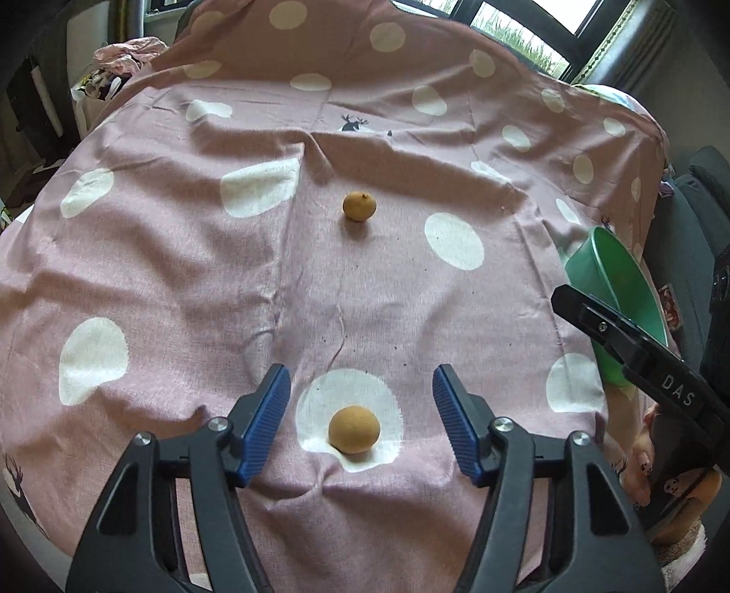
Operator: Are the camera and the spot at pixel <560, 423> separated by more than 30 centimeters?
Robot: No.
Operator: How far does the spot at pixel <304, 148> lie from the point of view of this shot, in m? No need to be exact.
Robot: 0.22 meters.
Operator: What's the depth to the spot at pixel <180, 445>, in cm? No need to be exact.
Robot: 6 centimeters.
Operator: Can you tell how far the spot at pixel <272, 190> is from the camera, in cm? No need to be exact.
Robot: 19 centimeters.
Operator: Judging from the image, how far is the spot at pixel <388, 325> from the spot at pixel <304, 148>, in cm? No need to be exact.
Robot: 17 centimeters.
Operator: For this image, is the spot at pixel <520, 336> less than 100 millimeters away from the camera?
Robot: No.
